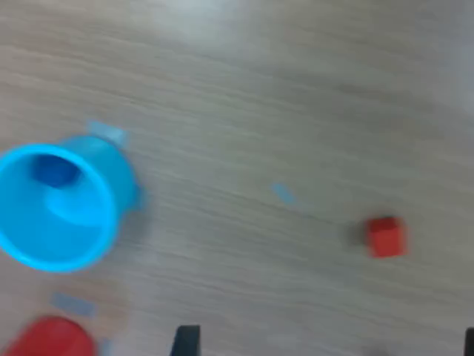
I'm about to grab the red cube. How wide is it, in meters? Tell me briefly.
Measured across, the red cube comes to 0.028 m.

